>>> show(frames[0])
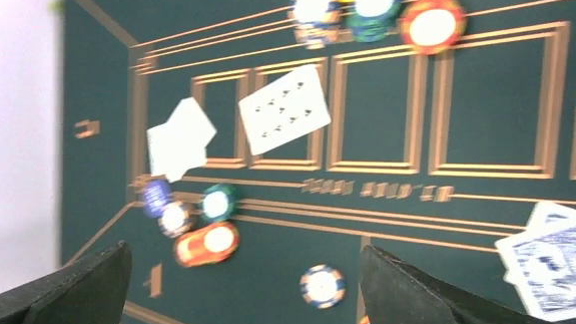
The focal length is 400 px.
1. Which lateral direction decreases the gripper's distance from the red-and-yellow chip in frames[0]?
right
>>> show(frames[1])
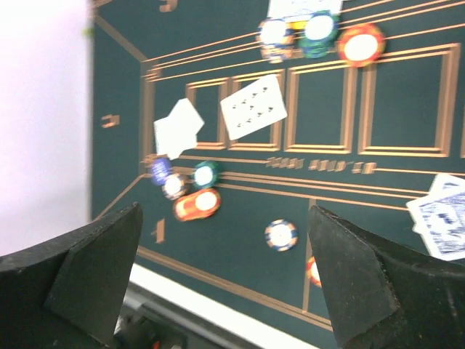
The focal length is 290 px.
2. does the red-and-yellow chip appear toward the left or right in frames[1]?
right
